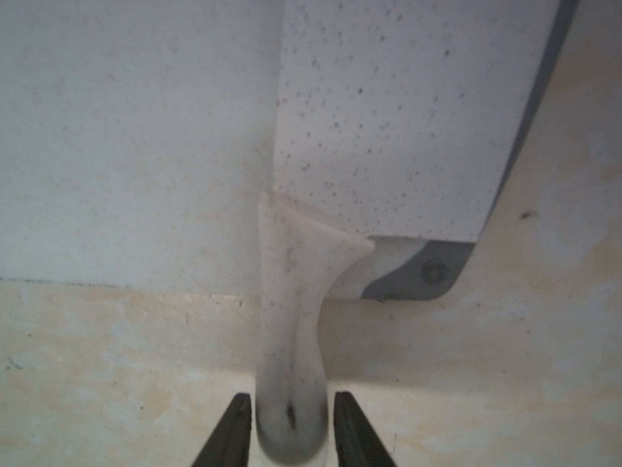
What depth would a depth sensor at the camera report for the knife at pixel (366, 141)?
2.8 in
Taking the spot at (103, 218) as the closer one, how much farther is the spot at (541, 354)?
0.8 in
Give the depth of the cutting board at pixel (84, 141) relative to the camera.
2.9 in
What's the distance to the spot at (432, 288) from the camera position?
3.5 in
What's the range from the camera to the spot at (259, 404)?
3.5 in
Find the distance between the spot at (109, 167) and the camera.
3.0 in
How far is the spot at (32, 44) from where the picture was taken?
2.6 in
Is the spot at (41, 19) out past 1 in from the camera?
yes
